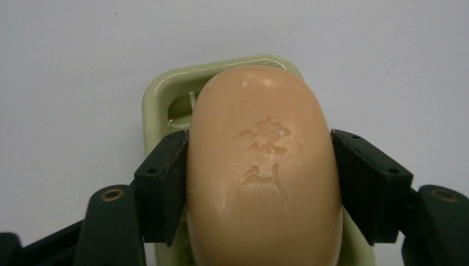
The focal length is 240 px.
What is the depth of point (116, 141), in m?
0.144
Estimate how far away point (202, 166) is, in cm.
7.9
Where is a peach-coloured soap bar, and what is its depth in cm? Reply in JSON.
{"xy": [264, 205], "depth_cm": 7.2}
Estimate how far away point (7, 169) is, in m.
0.136
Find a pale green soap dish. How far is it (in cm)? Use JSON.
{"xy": [172, 93], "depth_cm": 12.8}
